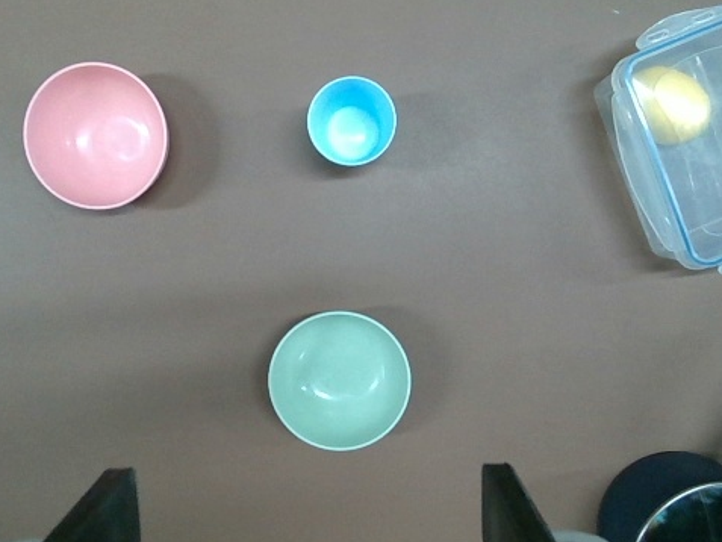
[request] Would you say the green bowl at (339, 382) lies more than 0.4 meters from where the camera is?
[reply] yes
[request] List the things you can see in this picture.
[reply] A pink bowl, a blue cup, a green bowl, a clear plastic container with a yellow object inside, a dark round object, and the gripper's black fingers.
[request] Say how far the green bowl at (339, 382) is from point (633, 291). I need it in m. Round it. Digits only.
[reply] 0.31
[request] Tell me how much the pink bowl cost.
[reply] Can't tell from the photo.
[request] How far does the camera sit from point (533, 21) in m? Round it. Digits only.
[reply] 0.57
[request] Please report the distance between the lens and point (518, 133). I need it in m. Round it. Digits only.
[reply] 0.58
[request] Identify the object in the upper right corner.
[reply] A clear plastic container.
